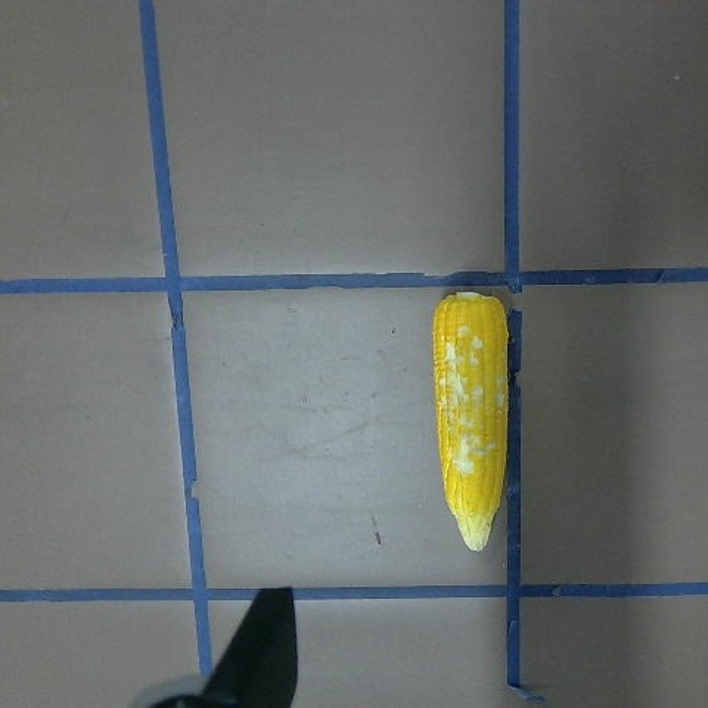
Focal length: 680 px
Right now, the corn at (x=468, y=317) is 284 mm from the gripper tips.
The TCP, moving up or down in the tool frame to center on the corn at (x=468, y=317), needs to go 51 mm up.
